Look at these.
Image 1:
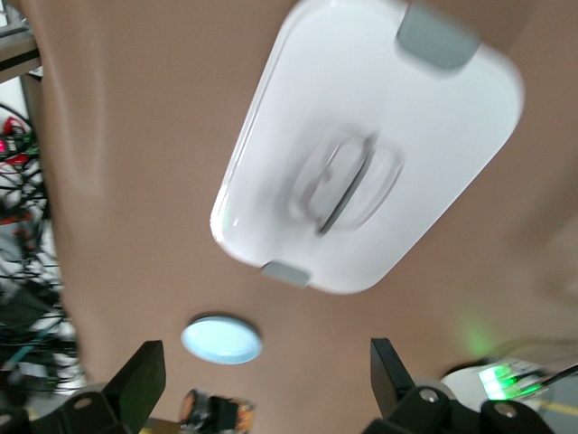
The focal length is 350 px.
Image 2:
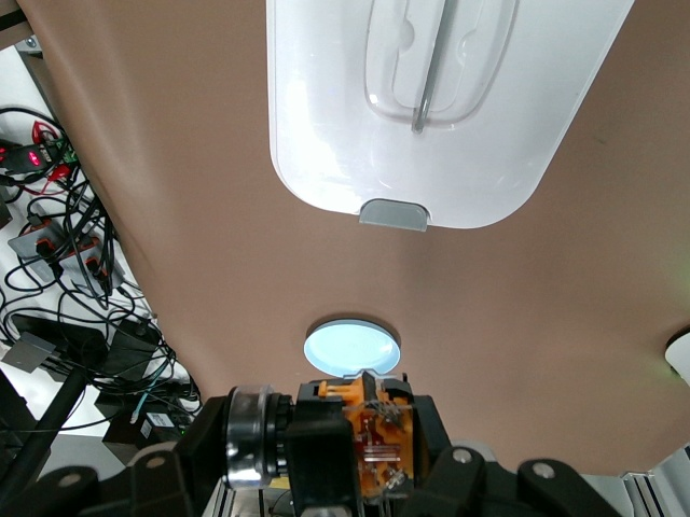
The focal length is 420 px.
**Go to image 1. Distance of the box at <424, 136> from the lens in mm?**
333 millimeters.

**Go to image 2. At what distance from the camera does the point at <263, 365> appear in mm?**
890 millimeters.

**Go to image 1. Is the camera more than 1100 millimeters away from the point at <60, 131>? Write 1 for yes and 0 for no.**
0

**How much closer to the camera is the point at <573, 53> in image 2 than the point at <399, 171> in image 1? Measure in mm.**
73 millimeters.

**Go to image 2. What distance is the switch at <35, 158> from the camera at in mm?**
560 millimeters.

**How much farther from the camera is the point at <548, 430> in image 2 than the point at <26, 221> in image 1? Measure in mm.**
352 millimeters.

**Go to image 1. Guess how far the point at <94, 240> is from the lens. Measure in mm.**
674 millimeters.

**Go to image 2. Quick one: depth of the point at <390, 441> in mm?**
140 millimeters.

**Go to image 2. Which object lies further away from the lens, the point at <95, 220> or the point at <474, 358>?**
The point at <474, 358>.

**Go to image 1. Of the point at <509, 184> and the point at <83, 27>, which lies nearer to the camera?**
The point at <83, 27>.

